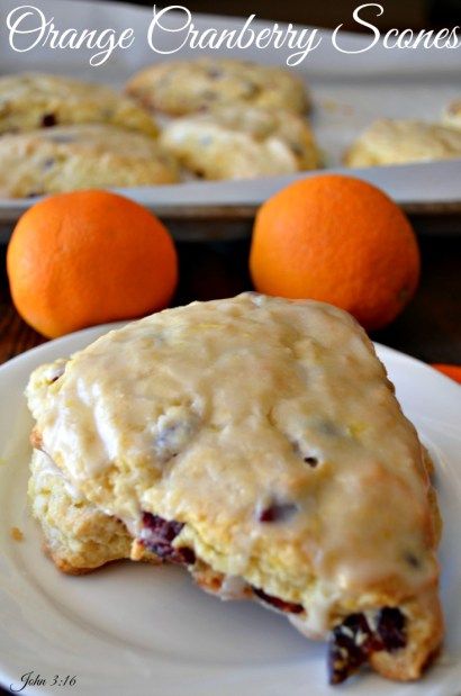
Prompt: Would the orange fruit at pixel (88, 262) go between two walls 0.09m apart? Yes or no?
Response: Yes

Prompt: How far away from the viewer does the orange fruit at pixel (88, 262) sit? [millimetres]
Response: Approximately 459mm

